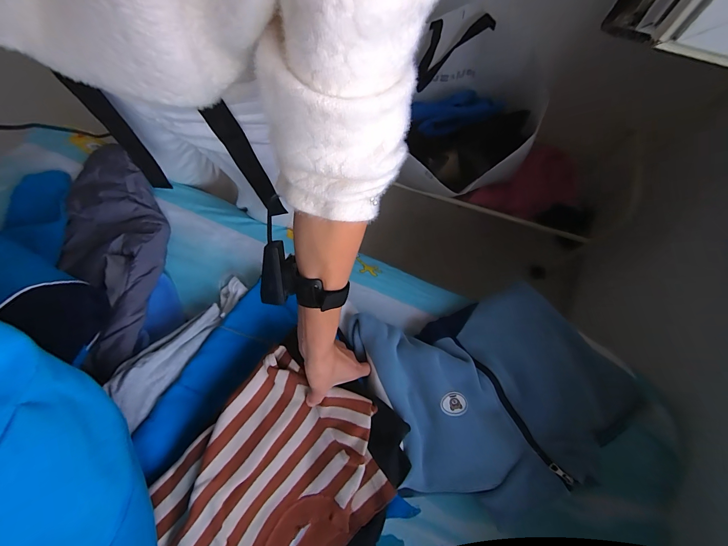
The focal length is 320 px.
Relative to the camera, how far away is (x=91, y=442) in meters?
0.314

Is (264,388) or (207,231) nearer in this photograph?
(264,388)

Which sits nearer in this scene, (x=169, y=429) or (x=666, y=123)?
(x=169, y=429)

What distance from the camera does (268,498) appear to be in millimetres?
429

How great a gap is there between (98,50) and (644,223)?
104.1cm

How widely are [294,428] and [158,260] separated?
387 mm

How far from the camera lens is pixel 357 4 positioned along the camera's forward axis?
0.156m

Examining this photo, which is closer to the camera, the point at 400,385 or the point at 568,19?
the point at 400,385

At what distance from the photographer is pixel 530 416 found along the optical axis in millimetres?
496

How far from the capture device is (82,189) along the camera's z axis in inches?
25.31

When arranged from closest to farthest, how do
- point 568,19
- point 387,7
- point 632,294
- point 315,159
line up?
1. point 387,7
2. point 315,159
3. point 568,19
4. point 632,294

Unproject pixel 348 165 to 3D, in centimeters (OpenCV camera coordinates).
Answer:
(-1.1, -7.7, 23.1)

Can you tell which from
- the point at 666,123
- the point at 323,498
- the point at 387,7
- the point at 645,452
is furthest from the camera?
the point at 666,123

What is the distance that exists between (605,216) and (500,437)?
80.8 cm

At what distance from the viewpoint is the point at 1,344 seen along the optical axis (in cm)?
25.9

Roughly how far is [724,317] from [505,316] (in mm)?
426

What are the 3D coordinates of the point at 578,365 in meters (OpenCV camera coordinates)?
(0.354, 0.152, 0.529)

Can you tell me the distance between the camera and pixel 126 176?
0.636 metres

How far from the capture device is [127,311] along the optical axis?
0.522 meters

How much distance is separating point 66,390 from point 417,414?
40.7 centimetres

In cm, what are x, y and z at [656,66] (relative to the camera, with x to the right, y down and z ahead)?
(70.8, -49.9, 77.5)

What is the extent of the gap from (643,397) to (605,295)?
1.470 ft

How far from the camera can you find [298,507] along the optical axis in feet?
1.434
